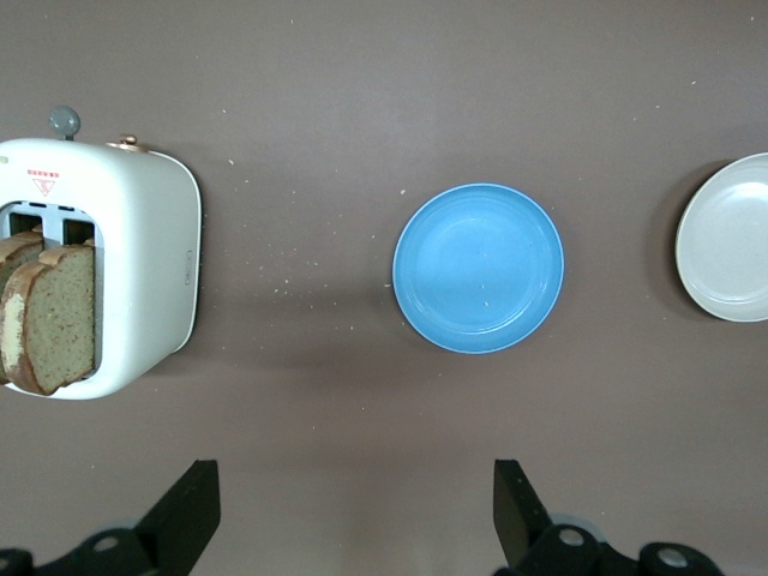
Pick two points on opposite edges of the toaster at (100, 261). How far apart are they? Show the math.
Actual size ≈ 21.7 cm
Edges: (100, 145), (100, 396)
Apparent size = 396 - 145 = 251 px
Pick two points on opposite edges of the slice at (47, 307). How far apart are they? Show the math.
Actual size ≈ 10.7 cm
Edges: (47, 251), (47, 394)
Apparent size = 394 - 251 = 143 px
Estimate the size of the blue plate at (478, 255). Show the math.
Actual size ≈ 20.0 cm
Edges: (393, 268), (563, 268)
Apparent size = 563 - 393 = 170 px
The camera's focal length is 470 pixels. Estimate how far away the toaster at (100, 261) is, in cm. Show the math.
Depth = focal length · actual size / apparent size = 470 · 21.7 / 251 = 40.6 cm
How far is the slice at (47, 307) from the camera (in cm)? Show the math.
Depth = focal length · actual size / apparent size = 470 · 10.7 / 143 = 35.2 cm
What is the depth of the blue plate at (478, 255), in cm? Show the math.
Depth = focal length · actual size / apparent size = 470 · 20.0 / 170 = 55.3 cm
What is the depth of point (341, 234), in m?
0.55
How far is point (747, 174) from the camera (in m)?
0.54
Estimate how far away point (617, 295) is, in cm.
57.6
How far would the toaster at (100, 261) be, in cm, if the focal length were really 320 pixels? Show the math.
Depth = focal length · actual size / apparent size = 320 · 21.7 / 251 = 27.7 cm
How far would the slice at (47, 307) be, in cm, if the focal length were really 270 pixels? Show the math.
Depth = focal length · actual size / apparent size = 270 · 10.7 / 143 = 20.2 cm
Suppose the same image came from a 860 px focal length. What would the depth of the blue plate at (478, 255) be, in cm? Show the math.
Depth = focal length · actual size / apparent size = 860 · 20.0 / 170 = 101.2 cm
